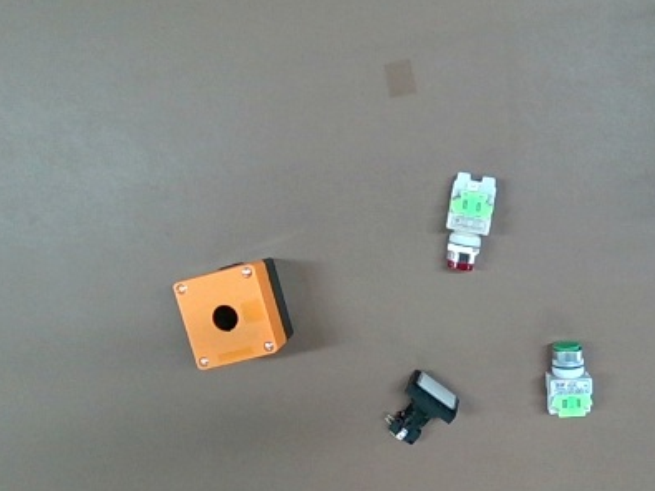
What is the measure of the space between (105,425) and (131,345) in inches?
3.39

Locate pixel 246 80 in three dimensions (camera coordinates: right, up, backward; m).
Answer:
(-0.069, 0.144, -0.592)

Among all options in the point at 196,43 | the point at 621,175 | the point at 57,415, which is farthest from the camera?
the point at 57,415

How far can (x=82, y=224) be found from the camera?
0.629m

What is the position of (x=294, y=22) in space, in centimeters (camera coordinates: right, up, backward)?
(-2.7, 19.3, -58.0)

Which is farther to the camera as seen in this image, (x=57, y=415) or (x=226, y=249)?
(x=57, y=415)

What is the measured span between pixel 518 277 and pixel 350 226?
0.158 metres

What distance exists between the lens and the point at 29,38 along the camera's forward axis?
0.622m

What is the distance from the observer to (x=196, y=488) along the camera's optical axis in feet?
2.083

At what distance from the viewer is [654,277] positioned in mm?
544

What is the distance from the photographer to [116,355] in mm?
635

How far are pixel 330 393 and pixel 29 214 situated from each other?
0.325 m

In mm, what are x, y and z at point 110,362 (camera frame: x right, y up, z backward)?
(-205, -113, -637)

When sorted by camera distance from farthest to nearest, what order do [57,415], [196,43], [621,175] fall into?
[57,415] → [196,43] → [621,175]

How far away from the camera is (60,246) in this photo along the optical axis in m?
0.635

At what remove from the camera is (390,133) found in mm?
574

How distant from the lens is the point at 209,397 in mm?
624

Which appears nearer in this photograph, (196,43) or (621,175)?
(621,175)

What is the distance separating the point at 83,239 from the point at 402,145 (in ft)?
1.009

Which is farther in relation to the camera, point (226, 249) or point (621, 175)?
point (226, 249)

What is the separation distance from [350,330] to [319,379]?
5.6 centimetres

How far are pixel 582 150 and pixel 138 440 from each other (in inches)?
19.64

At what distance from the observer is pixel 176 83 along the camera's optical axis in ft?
1.977
